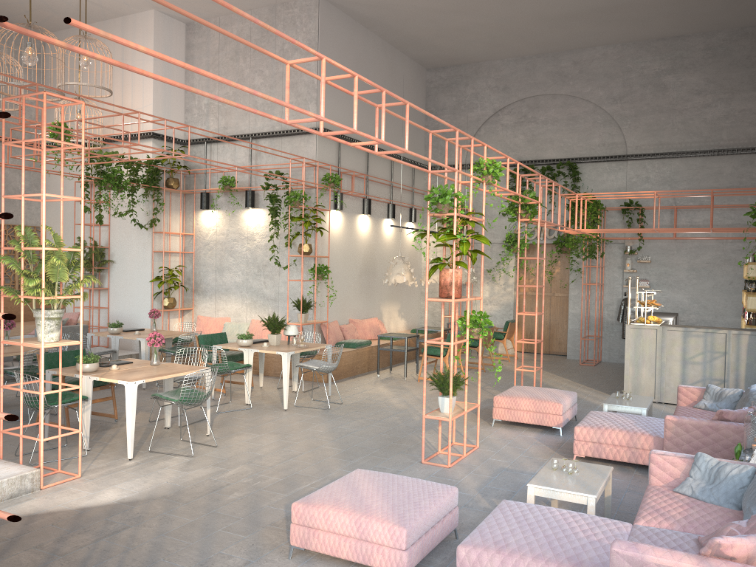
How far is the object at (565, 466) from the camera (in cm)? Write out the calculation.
Edges: (552, 464), (579, 470)
Physical size ≈ 22.6 cm
Size in the image = sqrt((579 - 552)^2 + (470 - 464)^2) = 28 px
Focal length ≈ 650 px
Distance from the camera = focal length * physical size / size in the image = 650 * 22.6 / 28 = 524.6 cm
